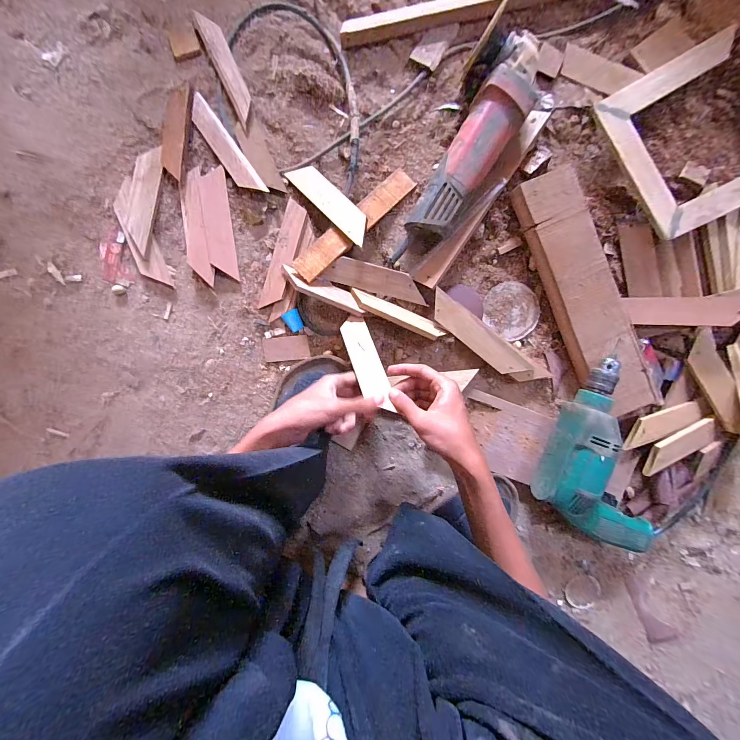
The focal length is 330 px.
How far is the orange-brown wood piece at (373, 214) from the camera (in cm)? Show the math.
Endpoints: (298, 275), (409, 176)
Real size ≈ 20.6 cm
Apparent size = √((409 − 298)² + (275 − 176)²) = 149 px
Distance = focal length × real size ÷ apparent size = 330 × 20.6 ÷ 149 = 45.6 cm
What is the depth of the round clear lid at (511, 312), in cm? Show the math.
Endpoints: (512, 281), (512, 343)
Real size ≈ 8.9 cm
Apparent size = 343 − 281 = 62 px
Distance = focal length × real size ÷ apparent size = 330 × 8.9 ÷ 62 = 47.4 cm
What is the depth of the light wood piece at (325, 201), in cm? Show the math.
Endpoints: (287, 172), (363, 245)
Real size ≈ 14.5 cm
Apparent size = √((363 − 287)² + (245 − 172)²) = 105 px
Distance = focal length × real size ÷ apparent size = 330 × 14.5 ÷ 105 = 45.6 cm
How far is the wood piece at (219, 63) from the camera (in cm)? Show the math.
Endpoints: (193, 12), (247, 131)
Real size ≈ 18.1 cm
Apparent size = √((247 − 193)² + (131 − 12)²) = 131 px
Distance = focal length × real size ÷ apparent size = 330 × 18.1 ÷ 131 = 45.6 cm
